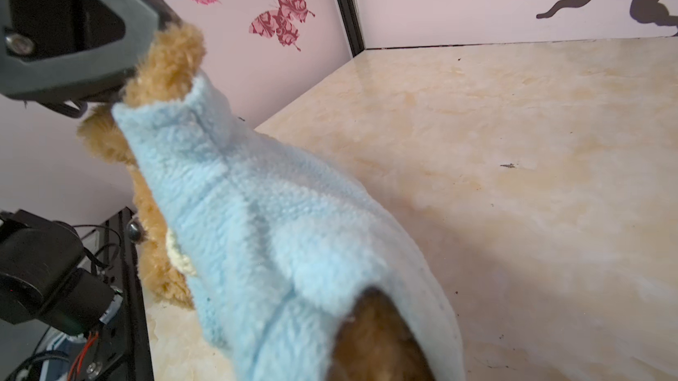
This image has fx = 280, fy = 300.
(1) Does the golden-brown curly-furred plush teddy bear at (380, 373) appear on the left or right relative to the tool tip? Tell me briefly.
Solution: Easy: right.
